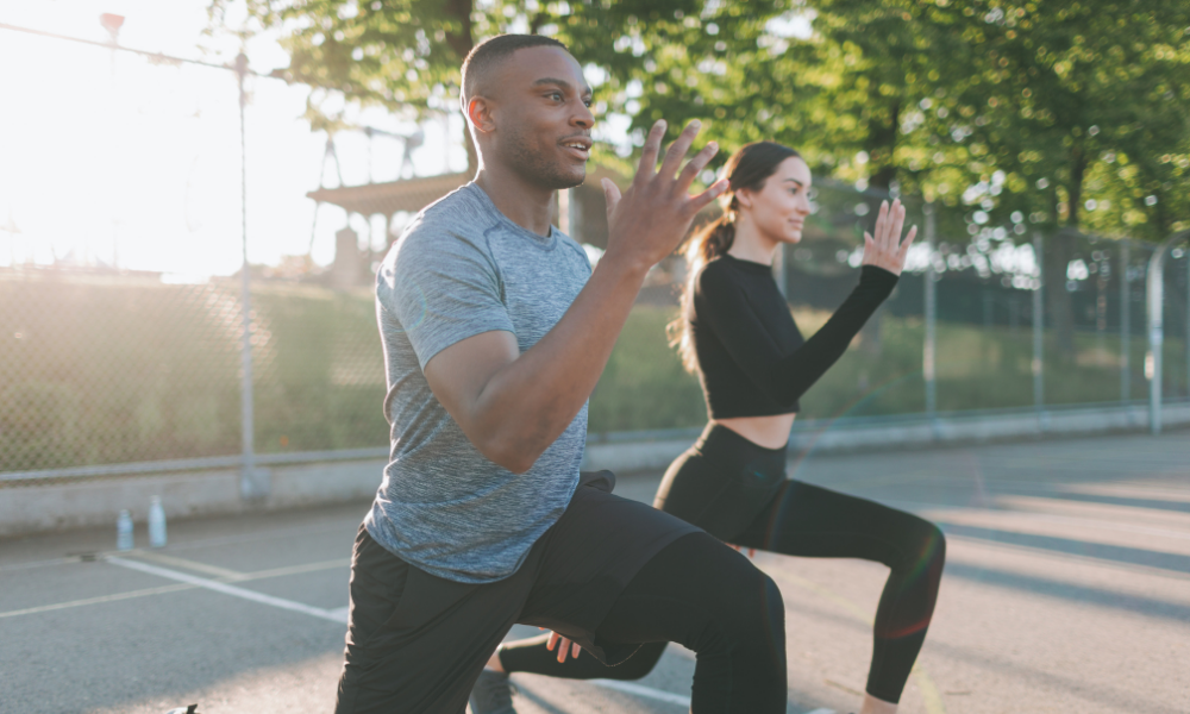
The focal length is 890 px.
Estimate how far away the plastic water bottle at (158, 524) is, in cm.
657.8
